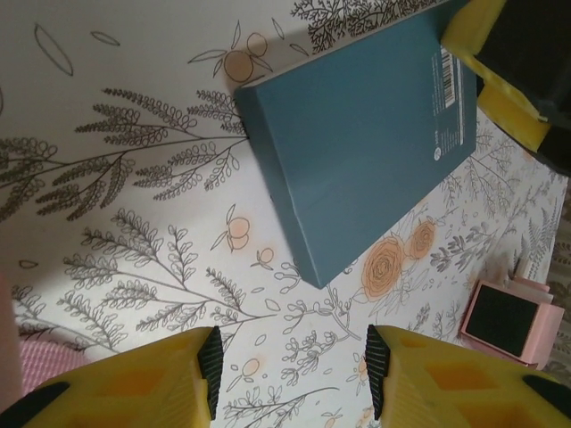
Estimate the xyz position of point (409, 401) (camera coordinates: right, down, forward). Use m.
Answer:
(0.022, 0.035, 0.064)

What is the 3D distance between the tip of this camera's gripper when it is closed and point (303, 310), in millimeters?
82

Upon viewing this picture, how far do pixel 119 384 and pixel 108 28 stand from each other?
0.09m

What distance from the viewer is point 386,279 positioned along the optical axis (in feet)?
0.70

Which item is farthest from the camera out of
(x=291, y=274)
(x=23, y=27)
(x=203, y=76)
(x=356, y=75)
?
(x=291, y=274)

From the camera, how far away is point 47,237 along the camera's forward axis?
100 millimetres

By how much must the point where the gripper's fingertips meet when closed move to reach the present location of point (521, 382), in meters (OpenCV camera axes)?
(0.040, -0.004, -0.032)

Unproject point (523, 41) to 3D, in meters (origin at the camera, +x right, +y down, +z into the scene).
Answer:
(0.089, -0.066, 0.130)

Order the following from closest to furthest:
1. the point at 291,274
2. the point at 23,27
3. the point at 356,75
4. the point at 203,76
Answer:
the point at 23,27 → the point at 203,76 → the point at 356,75 → the point at 291,274

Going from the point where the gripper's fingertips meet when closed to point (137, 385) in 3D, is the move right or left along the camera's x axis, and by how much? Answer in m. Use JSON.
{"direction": "left", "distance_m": 0.033}

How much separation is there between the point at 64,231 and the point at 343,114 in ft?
0.35

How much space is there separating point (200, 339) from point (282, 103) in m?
0.08

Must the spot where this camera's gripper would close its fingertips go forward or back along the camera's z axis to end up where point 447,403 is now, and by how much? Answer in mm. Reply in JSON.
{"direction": "back", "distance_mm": 37}

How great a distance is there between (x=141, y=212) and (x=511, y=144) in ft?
0.96

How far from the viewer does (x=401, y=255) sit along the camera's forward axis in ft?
0.72

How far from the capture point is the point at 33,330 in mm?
103

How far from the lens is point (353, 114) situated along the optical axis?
5.60 inches

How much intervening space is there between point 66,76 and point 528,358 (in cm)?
33.5

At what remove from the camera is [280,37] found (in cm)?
13.1

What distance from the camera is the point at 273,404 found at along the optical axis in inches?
6.97

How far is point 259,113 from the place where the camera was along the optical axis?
4.68 inches

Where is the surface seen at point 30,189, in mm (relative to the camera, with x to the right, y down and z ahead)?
(-71, -7, 94)

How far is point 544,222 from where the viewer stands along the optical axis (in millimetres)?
389

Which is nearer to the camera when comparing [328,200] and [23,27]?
[23,27]

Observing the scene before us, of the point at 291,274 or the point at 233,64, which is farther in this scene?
the point at 291,274

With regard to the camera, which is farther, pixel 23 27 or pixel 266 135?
pixel 266 135

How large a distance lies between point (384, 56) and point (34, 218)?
0.459 ft
